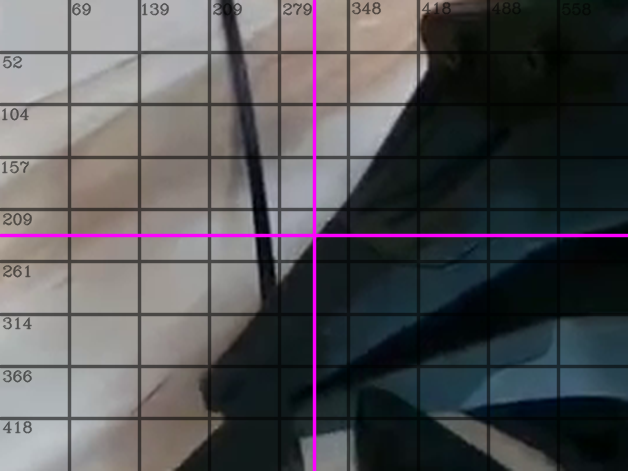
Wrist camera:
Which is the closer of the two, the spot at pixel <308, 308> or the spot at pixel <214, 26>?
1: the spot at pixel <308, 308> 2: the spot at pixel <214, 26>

1: the spot at pixel <308, 308>

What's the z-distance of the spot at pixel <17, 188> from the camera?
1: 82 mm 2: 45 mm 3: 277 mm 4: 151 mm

4: 151 mm

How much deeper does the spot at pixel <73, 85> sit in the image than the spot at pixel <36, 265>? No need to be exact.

23 mm.

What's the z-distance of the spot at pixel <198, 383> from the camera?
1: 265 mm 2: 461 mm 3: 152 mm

3: 152 mm

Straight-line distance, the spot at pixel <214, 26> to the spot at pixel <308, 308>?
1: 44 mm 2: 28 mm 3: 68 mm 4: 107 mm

4: 107 mm

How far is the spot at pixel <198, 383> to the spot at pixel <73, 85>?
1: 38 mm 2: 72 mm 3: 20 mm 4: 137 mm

2: 72 mm

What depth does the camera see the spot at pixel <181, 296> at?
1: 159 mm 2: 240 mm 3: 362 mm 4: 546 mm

1: 159 mm

